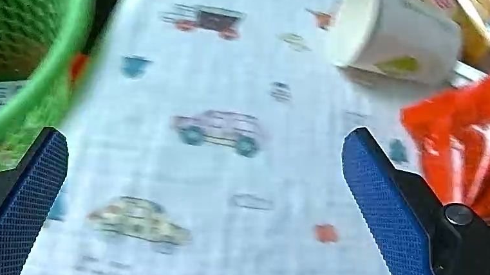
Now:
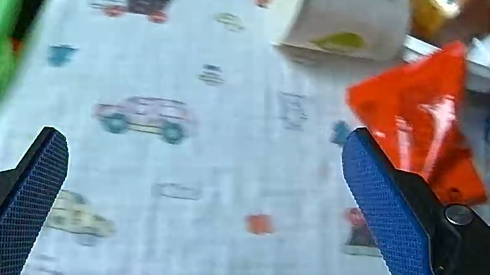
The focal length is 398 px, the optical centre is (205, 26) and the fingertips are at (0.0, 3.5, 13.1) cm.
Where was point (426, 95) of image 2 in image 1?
[474, 117]
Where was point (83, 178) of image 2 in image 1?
[160, 188]
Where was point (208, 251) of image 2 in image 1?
[278, 259]
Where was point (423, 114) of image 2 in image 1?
[473, 134]
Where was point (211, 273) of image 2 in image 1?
out of view
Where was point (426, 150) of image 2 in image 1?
[476, 167]
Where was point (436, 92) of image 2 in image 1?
[484, 115]
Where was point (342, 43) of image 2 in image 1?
[400, 67]
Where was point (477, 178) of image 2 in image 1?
out of view
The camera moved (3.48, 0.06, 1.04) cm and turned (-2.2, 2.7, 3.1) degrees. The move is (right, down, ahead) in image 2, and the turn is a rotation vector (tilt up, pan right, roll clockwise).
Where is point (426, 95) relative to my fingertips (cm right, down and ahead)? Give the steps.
Same point in image 1: (474, 117)
Lens distortion: too large to triangulate
Depth ~ 19.7 cm
Right of the camera ~ 12.4 cm
Down from the camera ~ 3.9 cm
From the fingertips = (right, down, depth) - fingertips = (12.4, 3.9, 19.7) - (0.0, 3.5, 13.1) = (12.4, 0.4, 6.6) cm
Between the fingers? no
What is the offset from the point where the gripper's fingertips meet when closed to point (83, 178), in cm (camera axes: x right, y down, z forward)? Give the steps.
Same point in image 1: (160, 188)
Lens distortion: too large to triangulate
Depth ~ 19.0 cm
Right of the camera ~ -6.4 cm
Down from the camera ~ 8.0 cm
From the fingertips = (right, down, depth) - fingertips = (-6.4, 8.0, 19.0) - (0.0, 3.5, 13.1) = (-6.4, 4.5, 5.9) cm
Between the fingers? no
